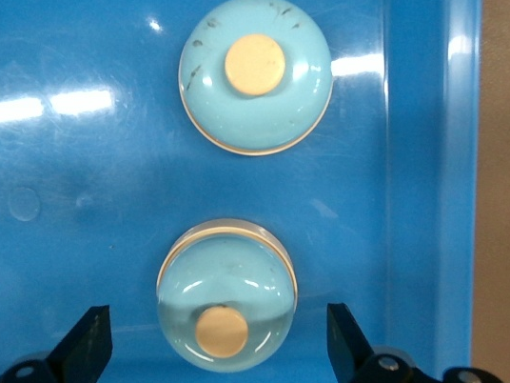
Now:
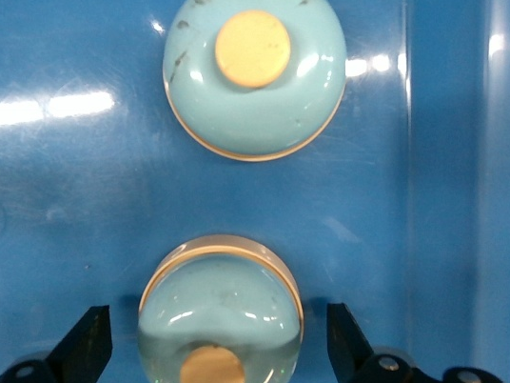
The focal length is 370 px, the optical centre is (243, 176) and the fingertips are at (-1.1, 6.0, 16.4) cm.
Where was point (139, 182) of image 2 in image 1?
[156, 173]
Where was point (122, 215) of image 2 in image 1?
[141, 202]
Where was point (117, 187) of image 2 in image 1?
[137, 178]
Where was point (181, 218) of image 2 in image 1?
[192, 204]
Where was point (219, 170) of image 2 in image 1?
[225, 162]
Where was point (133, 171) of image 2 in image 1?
[151, 164]
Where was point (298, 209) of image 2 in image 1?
[292, 196]
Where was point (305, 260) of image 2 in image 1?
[299, 240]
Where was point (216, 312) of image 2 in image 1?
[224, 280]
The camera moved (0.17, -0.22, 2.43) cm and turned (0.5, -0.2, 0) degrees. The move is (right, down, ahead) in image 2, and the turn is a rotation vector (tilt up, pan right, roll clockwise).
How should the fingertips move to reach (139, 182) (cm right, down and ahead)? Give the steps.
Same point in image 1: (156, 173)
Lens distortion: small
With the camera's turn undone = (156, 173) rotated by (-0.5, 0.2, 0) degrees = (157, 176)
Disparity in x = 157 - 139 = 18 px
Pixels from centre = 157 - 243 = -86 px
Depth = (focal length * move right - pixels from centre * move ahead) / disparity = (370 * 0.17 - (-86) * 2.43) / 18 = (62.9 - (-208.98)) / 18 = 271.88 / 18 = 15.1 cm
Right of the camera = (x - centre x) * depth / focal length = (139 - 243) * 15.1 / 370 = -4.2 cm
Down from the camera = (y - centre y) * depth / focal length = (182 - 176) * 15.1 / 370 = 0.2 cm
From the fingertips = (right, down, depth) - fingertips = (-4.2, 0.2, 15.1) - (-1.1, 6.0, 16.4) = (-3.1, -5.8, -1.3) cm
Between the fingers? no
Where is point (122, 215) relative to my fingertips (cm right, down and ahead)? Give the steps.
Same point in image 1: (141, 202)
Lens distortion: small
With the camera's turn undone = (141, 202) rotated by (-0.5, 0.2, 0) degrees = (142, 205)
Disparity in x = 142 - 122 = 20 px
Pixels from centre = 142 - 243 = -101 px
Depth = (focal length * move right - pixels from centre * move ahead) / disparity = (370 * 0.17 - (-101) * 2.43) / 20 = (62.9 - (-245.43)) / 20 = 308.33 / 20 = 15.4 cm
Right of the camera = (x - centre x) * depth / focal length = (122 - 243) * 15.4 / 370 = -5.0 cm
Down from the camera = (y - centre y) * depth / focal length = (215 - 176) * 15.4 / 370 = 1.6 cm
From the fingertips = (right, down, depth) - fingertips = (-5.0, 1.6, 15.4) - (-1.1, 6.0, 16.4) = (-3.9, -4.4, -1.0) cm
Between the fingers? no
